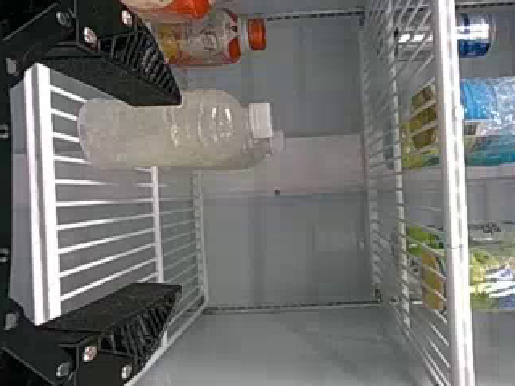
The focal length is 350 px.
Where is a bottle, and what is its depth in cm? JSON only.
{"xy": [208, 134], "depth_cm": 28.1}
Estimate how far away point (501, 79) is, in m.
0.292
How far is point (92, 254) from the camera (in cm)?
48.4
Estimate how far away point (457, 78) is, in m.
0.234
